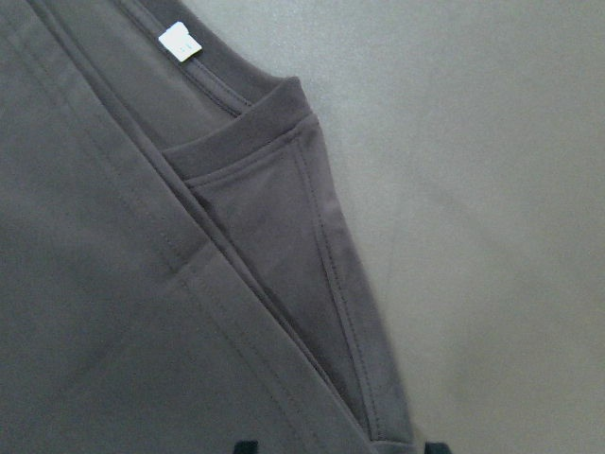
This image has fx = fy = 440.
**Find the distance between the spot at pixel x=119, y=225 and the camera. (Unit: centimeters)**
20 cm

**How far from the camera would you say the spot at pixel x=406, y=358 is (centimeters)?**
17 cm

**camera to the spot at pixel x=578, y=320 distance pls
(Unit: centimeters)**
16 cm

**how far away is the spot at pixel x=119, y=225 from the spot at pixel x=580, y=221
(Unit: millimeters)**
192 mm

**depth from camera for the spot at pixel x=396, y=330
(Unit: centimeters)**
17 cm

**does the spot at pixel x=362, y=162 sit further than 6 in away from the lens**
yes

